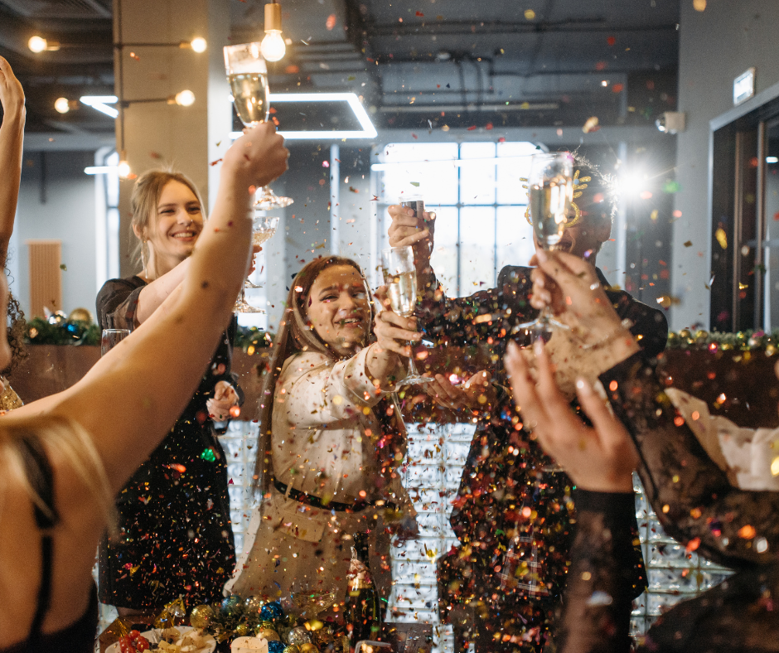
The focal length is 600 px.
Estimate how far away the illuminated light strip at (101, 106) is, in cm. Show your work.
Opposite edges: (80, 97), (118, 114)
Real span ~ 35.5 cm
Apparent span = sqrt((118 - 80)**2 + (114 - 97)**2) = 42 px
Distance from the camera = focal length * real span / apparent span = 600 * 35.5 / 42 = 507.1 cm
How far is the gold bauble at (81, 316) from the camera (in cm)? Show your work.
Opposite edges: (69, 315), (92, 319)
Real span ~ 15.1 cm
Apparent span = sqrt((92 - 69)**2 + (319 - 315)**2) = 23 px
Distance from the camera = focal length * real span / apparent span = 600 * 15.1 / 23 = 393.9 cm
